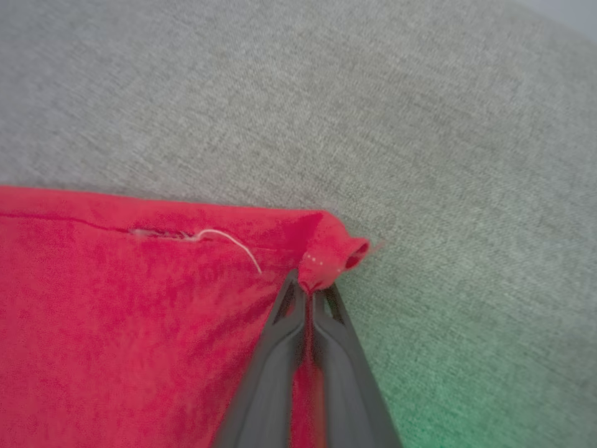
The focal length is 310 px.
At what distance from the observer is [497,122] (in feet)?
0.414

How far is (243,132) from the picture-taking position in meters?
0.120

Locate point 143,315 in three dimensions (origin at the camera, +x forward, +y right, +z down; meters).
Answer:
(0.099, -0.050, 0.030)

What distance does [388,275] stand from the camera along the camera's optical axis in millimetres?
107

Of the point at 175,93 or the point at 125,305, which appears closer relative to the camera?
the point at 125,305

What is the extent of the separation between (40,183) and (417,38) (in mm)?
168

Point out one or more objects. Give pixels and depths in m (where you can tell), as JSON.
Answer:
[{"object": "green glow", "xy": [455, 399], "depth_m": 0.097}, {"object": "loose white thread", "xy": [236, 242]}]

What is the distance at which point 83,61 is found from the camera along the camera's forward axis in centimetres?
12.8

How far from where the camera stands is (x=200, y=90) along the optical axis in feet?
0.409

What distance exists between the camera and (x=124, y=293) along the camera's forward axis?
101mm

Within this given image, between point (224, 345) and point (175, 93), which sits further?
point (175, 93)

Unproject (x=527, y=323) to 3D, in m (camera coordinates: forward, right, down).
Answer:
(0.104, 0.080, 0.035)

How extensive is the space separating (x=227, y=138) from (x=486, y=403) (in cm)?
12.9

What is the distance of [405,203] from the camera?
114 millimetres

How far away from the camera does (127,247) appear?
0.104m

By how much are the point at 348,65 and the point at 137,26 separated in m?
0.095

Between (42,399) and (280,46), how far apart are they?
0.155 meters

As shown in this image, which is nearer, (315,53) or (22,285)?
(22,285)
